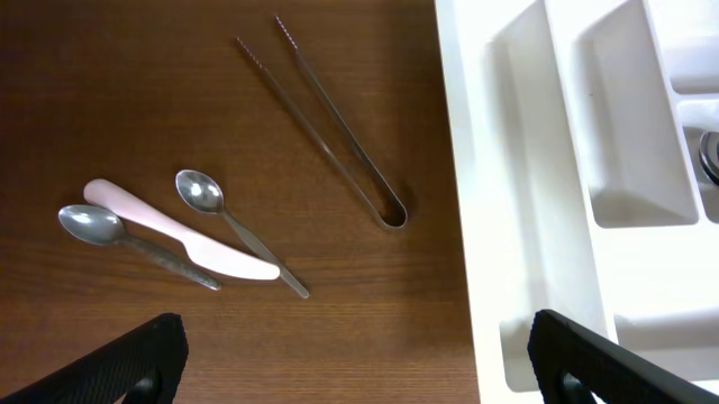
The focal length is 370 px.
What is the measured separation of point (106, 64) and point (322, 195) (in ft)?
0.764

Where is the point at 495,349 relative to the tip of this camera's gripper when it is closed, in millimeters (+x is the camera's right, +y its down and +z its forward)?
(88, 60, 138)

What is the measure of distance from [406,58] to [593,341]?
0.307 m

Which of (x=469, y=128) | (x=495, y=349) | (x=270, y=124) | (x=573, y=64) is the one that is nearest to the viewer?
(x=495, y=349)

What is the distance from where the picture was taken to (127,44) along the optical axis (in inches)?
13.04

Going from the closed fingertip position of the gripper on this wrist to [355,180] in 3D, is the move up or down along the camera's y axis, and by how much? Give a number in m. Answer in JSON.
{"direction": "up", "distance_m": 0.053}

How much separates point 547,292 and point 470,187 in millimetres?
112

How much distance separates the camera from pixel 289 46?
0.334 m

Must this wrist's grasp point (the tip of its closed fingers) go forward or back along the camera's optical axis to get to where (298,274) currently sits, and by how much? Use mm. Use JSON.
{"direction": "forward", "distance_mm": 193}

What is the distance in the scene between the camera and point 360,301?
0.935 ft

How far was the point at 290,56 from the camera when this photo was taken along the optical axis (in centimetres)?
33.2

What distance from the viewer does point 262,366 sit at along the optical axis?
10.71 inches

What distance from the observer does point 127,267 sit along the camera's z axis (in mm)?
285

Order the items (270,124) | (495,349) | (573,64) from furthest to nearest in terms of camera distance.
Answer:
(573,64) > (270,124) > (495,349)

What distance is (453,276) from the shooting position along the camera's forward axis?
0.955 feet

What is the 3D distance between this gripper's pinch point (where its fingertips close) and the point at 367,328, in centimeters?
19.6

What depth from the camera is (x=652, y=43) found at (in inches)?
11.36

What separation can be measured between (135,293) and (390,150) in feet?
0.765

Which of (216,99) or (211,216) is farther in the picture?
(216,99)

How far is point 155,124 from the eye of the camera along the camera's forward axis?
0.314 metres

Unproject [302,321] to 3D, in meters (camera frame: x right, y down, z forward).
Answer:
(-0.044, 0.091, 0.280)

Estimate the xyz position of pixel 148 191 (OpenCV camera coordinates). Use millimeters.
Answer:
(-175, -10, 300)

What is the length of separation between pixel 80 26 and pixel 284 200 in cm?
25.7

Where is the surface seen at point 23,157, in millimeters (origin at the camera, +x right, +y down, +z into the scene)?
(-284, -38, 303)

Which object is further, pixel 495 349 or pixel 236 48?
pixel 236 48

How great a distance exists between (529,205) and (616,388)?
26.0 cm

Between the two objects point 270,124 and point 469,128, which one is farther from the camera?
point 270,124
